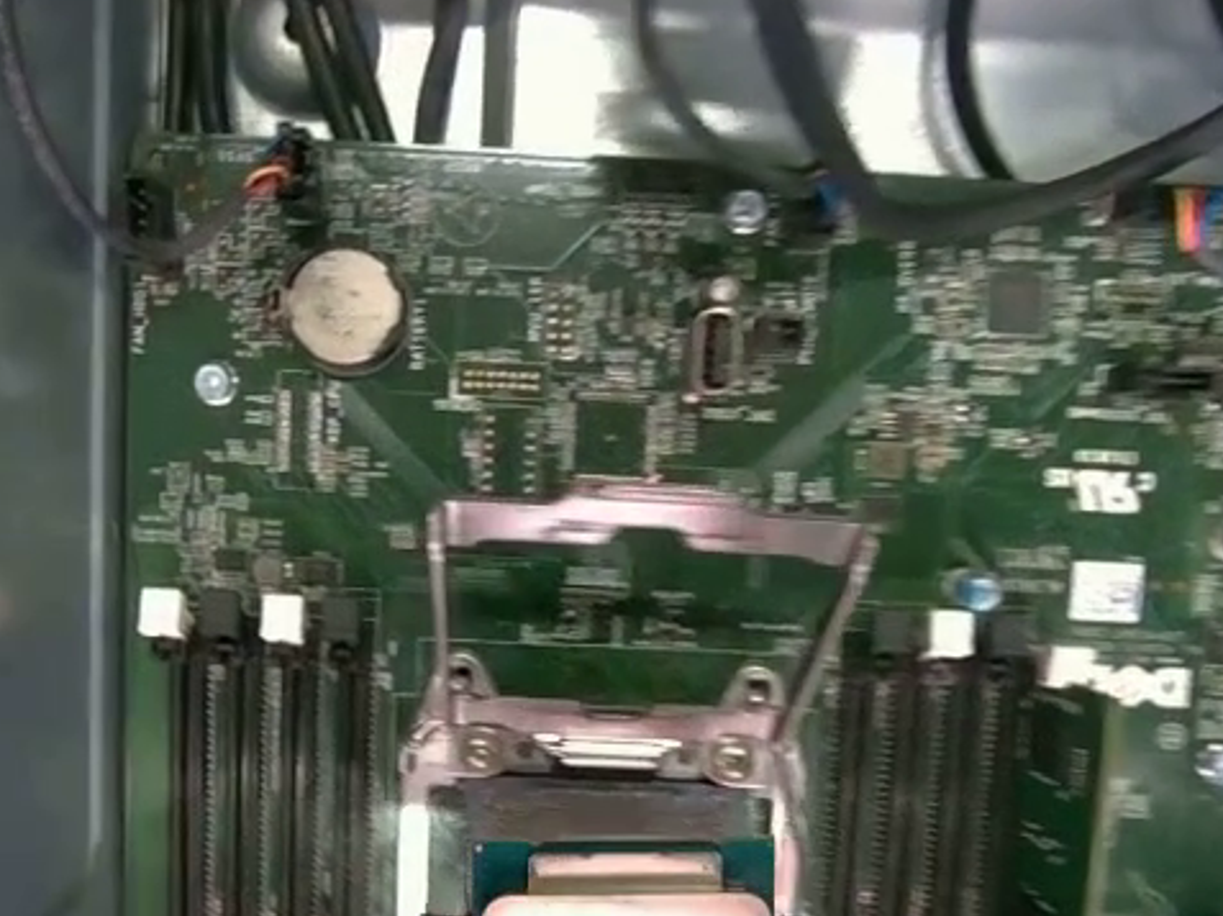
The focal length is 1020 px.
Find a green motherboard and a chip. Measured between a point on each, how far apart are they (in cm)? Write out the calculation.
Green motherboard: pixel (1101, 463), depth ≈ 19.2 cm
Chip: pixel (1016, 296), depth ≈ 18.8 cm
Offset in the image plane ≈ 3.6 cm
Depth offset = 19.2 - 18.8 = 0.4 cm
Total distance = sqrt(offset in the image plane^2 + depth offset^2) = sqrt(3.6^2 + 0.4^2) = 3.6 cm
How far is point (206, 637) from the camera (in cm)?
17.6
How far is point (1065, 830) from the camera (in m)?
0.173
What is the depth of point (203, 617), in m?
0.173
